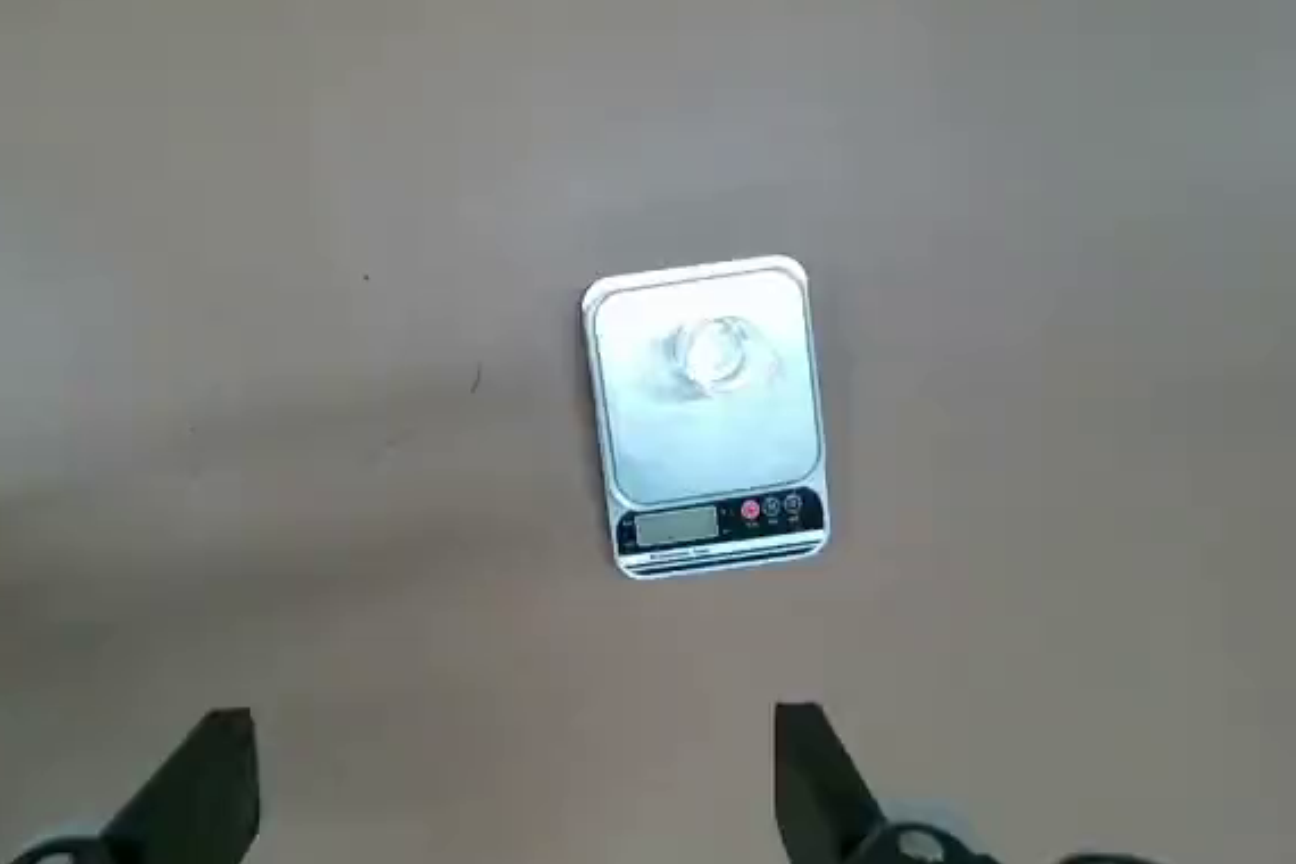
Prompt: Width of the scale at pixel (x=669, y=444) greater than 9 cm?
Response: Yes.

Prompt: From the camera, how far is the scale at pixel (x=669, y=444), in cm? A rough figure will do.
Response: 57

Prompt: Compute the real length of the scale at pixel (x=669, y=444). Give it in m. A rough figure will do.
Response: 0.20

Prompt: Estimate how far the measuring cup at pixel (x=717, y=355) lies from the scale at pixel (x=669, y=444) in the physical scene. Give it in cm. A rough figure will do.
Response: 6

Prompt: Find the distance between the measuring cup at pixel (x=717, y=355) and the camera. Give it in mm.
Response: 560

